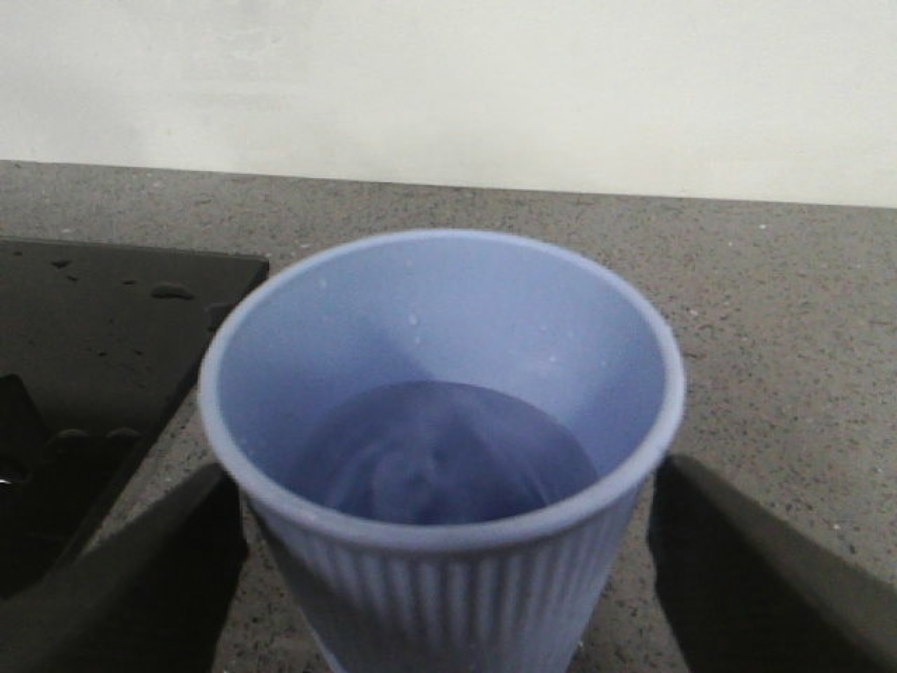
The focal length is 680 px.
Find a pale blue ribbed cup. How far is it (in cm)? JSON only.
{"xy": [519, 316], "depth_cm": 12.8}
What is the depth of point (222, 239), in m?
0.367
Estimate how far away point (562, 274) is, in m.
0.119
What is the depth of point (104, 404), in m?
0.260
